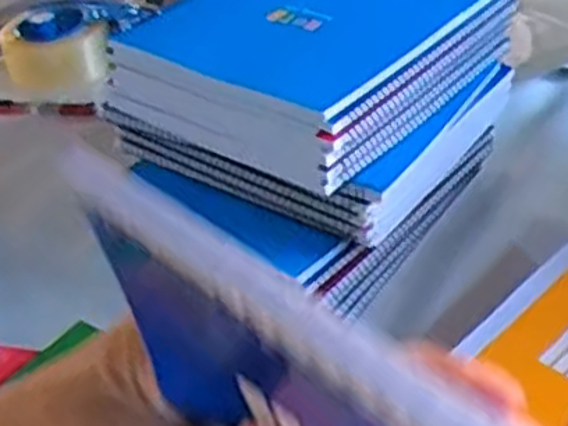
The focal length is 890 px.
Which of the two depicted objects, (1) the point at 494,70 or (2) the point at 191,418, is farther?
(1) the point at 494,70

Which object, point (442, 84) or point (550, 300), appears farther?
point (442, 84)

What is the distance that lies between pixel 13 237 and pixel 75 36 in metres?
0.292

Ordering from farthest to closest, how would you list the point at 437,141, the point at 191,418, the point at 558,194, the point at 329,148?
the point at 558,194
the point at 437,141
the point at 329,148
the point at 191,418

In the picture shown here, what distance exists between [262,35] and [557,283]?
0.288 meters

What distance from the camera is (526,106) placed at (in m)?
0.886

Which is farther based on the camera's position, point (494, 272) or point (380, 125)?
point (494, 272)

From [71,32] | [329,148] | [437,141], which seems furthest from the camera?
[71,32]

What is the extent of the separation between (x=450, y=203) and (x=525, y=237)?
0.225ft

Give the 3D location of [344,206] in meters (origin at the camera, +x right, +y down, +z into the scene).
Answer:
(0.041, -0.004, 0.604)

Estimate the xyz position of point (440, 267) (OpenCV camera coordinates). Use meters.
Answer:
(0.121, 0.042, 0.688)

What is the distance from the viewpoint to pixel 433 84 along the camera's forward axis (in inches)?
25.33

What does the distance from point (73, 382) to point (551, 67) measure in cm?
78.9

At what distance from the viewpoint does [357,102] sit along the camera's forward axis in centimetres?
57.0

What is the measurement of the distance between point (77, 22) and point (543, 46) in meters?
0.527

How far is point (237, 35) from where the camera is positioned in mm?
683

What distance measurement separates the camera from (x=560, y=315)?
1.866 feet

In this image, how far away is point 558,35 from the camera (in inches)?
35.95

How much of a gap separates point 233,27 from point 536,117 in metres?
0.347

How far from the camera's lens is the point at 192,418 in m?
0.214

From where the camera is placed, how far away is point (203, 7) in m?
0.688

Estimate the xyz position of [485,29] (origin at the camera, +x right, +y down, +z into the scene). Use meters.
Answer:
(0.154, -0.140, 0.673)

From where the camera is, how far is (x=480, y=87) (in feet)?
2.278
